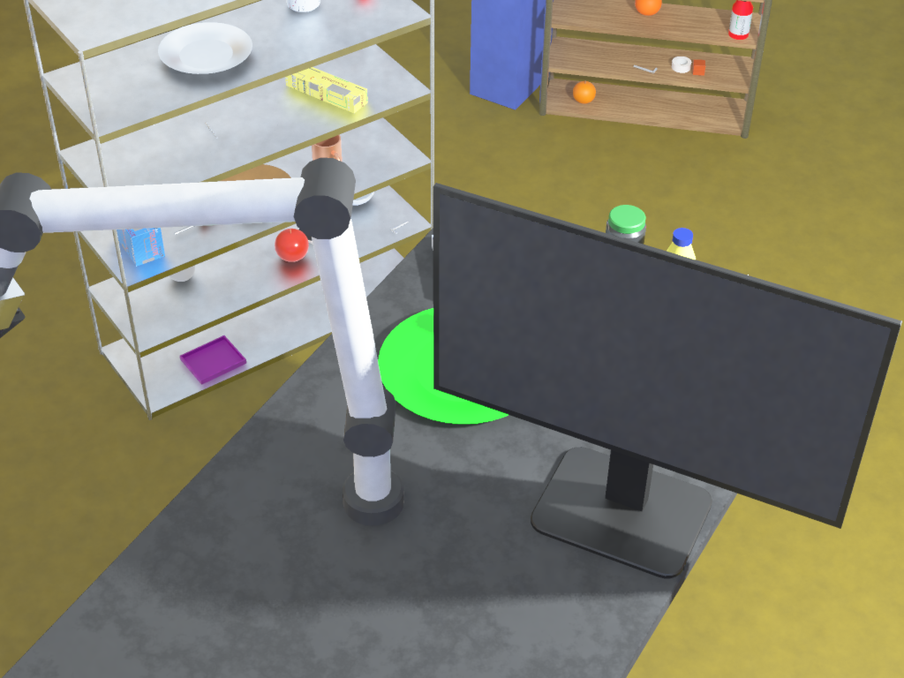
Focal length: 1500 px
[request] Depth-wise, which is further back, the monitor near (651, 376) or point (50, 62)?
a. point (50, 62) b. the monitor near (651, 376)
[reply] a
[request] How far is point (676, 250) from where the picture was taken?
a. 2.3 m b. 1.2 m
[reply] a
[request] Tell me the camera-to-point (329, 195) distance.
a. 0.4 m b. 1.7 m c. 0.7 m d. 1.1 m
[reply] b
